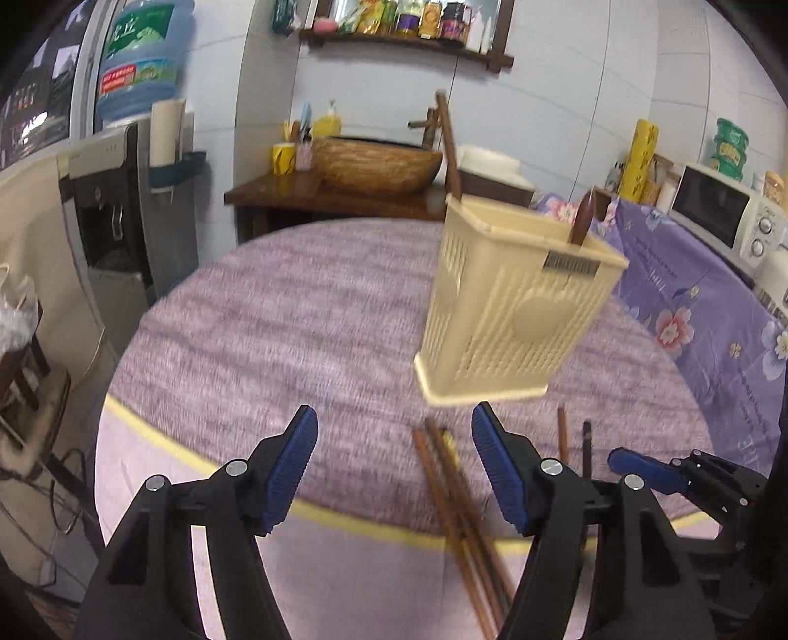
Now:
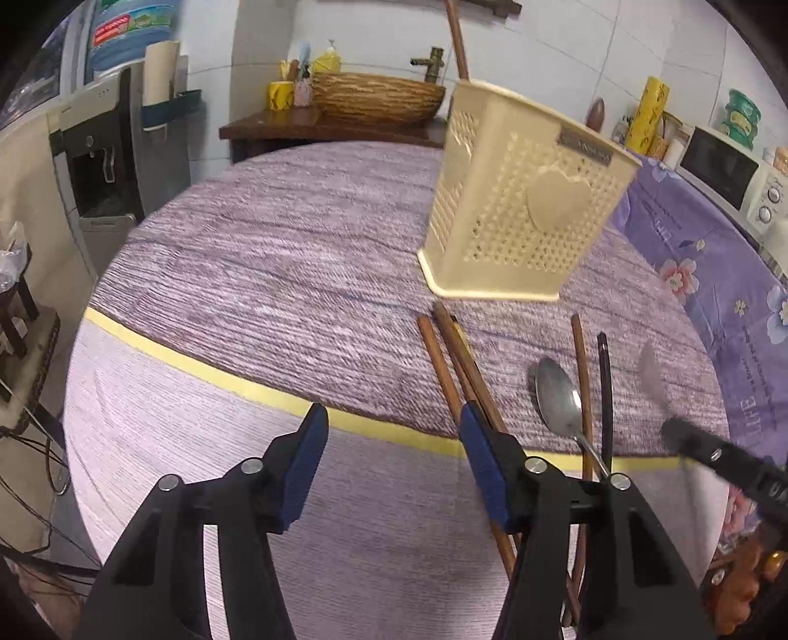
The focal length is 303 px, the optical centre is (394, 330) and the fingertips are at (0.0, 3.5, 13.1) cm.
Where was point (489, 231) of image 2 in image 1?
[477, 351]
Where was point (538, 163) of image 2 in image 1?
[525, 287]
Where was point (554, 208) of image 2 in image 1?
[539, 325]
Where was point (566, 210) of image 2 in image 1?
[551, 324]
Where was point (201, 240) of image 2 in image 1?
[211, 340]
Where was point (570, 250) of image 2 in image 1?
[557, 350]
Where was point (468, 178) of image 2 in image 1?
[457, 310]
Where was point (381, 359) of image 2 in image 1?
[380, 472]
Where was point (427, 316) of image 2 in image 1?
[421, 429]
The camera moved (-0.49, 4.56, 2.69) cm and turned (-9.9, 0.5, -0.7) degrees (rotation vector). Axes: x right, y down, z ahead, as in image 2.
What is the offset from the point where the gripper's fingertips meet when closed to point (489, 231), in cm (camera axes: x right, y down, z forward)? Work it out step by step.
Same point in image 1: (477, 351)
Lens distortion: too large to triangulate
Depth ≈ 18.7 cm
Right of the camera ≈ 6.3 cm
Down from the camera ≈ -6.6 cm
Offset = (right, down, depth) - fingertips = (6.3, -6.6, 18.7) - (0.0, 3.5, 13.1) = (6.3, -10.1, 5.6) cm
Is that point where the fingertips would close? no
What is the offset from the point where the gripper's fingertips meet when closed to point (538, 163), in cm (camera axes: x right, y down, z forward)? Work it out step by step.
Same point in image 1: (525, 287)
Lens distortion: too large to triangulate
Depth ≈ 14.6 cm
Right of the camera ≈ 8.6 cm
Down from the camera ≈ -10.0 cm
Offset = (right, down, depth) - fingertips = (8.6, -10.0, 14.6) - (0.0, 3.5, 13.1) = (8.6, -13.5, 1.5) cm
Is that point where the fingertips would close? no
